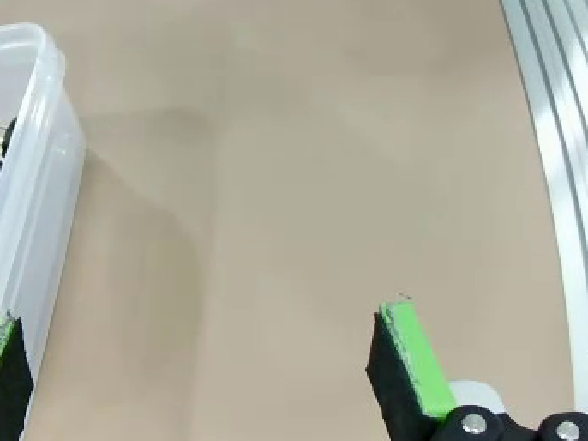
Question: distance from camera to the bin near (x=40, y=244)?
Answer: 392 millimetres

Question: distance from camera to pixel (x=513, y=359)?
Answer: 360 millimetres

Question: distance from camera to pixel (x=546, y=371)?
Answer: 352 millimetres

